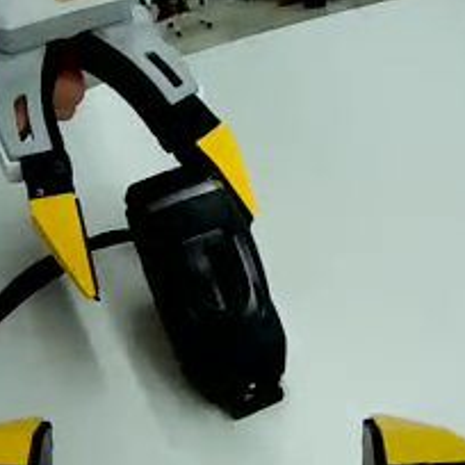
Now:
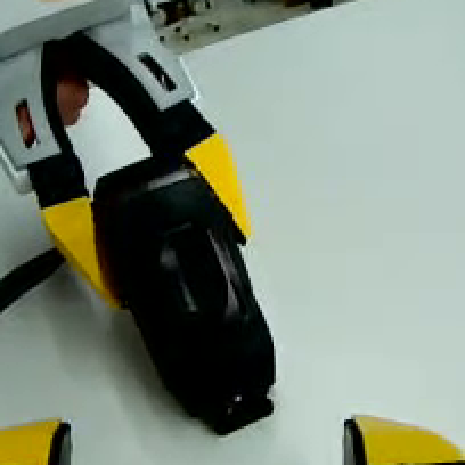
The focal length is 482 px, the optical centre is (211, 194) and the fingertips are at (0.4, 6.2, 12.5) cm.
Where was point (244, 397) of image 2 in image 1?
[258, 385]
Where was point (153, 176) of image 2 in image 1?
[184, 186]
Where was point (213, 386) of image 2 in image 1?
[233, 380]
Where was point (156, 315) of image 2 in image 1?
[180, 311]
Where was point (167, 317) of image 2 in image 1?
[192, 314]
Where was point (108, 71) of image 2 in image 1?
[115, 68]
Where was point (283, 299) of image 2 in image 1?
[294, 294]
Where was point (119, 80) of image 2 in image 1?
[127, 77]
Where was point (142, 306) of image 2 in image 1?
[166, 303]
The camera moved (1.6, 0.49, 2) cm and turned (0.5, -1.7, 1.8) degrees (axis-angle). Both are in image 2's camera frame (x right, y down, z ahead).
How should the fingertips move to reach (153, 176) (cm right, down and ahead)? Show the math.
Same point in image 1: (184, 186)
Lens distortion: small
Without the rotation = (184, 186) rotated by (-0.5, 1.7, -1.8) degrees = (198, 191)
Parallax in x = 198 - 153 = 45 px
Pixels from centre = 198 - 211 = -13 px
Depth = (focal length * move right - pixels from centre * move ahead) / parallax = (482 * 1.6 - (-13) * 2) / 45 = (771.2 - (-26)) / 45 = 797.2 / 45 = 17.7 cm
Right of the camera = (x - centre x) * depth / focal length = (153 - 211) * 17.7 / 482 = -2.1 cm
Down from the camera = (y - centre y) * depth / focal length = (176 - 194) * 17.7 / 482 = -0.7 cm
From the fingertips = (right, down, depth) - fingertips = (-2.1, -0.7, 17.7) - (0.4, 6.2, 12.5) = (-2.5, -6.9, 5.2) cm
Between the fingers? no
